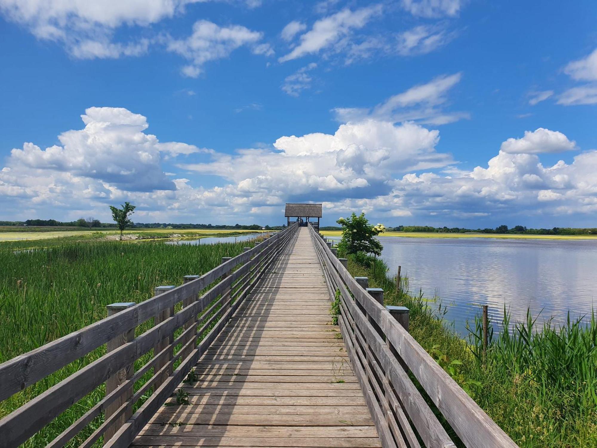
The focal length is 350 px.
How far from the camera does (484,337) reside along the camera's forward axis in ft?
23.7

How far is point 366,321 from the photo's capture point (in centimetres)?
394

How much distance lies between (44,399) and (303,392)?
9.08 feet

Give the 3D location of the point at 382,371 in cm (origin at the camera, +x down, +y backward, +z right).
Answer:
(139, -333, 79)

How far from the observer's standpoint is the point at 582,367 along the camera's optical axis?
503 centimetres

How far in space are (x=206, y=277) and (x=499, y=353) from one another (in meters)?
5.43

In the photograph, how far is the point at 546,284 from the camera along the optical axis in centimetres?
1972

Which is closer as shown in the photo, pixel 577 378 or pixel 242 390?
pixel 242 390

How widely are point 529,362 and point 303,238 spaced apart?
26692mm

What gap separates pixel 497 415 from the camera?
14.1 ft

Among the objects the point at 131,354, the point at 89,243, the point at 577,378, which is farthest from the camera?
the point at 89,243

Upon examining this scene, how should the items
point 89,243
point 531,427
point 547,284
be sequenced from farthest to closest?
point 89,243, point 547,284, point 531,427

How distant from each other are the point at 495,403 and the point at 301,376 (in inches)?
104

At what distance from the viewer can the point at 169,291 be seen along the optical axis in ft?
13.0

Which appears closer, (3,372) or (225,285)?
(3,372)

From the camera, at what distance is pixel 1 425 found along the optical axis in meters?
1.67

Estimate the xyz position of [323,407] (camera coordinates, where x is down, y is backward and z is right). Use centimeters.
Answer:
(195, -377, 27)

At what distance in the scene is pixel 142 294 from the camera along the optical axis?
9031mm

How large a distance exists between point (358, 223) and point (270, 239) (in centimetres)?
743

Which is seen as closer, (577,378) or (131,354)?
(131,354)

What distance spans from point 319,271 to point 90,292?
25.0 feet

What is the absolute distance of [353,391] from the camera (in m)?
4.16

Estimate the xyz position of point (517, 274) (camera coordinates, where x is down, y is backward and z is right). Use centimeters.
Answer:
(336, -2352, 1452)
